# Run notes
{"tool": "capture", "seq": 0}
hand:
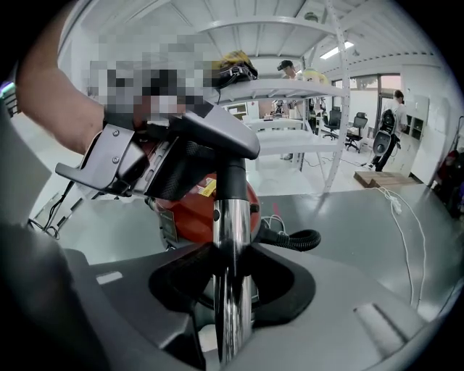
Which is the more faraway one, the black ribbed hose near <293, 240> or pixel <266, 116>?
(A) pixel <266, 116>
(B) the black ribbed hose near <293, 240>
A
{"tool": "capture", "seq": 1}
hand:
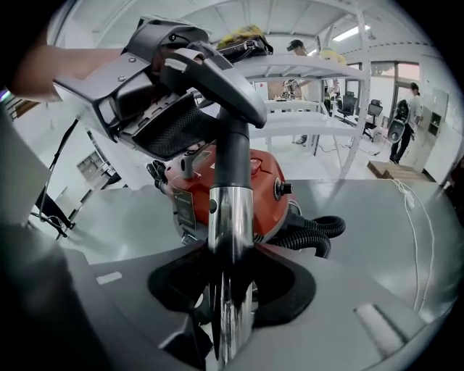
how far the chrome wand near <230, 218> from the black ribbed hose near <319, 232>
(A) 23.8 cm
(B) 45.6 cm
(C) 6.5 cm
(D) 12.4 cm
A
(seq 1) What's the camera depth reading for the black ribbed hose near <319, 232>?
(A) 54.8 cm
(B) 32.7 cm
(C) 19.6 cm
C
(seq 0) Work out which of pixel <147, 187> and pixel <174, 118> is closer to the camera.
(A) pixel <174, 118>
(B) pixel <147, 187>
A
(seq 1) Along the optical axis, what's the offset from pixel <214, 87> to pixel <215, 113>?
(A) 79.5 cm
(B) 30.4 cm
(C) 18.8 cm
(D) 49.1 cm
D
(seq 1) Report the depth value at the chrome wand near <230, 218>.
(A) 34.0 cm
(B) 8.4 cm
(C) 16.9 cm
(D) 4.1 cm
B
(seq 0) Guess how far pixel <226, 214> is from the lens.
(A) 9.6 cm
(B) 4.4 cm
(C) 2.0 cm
A
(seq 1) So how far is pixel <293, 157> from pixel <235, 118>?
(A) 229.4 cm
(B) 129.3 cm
B
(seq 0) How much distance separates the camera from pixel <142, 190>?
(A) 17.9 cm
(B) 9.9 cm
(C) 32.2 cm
B
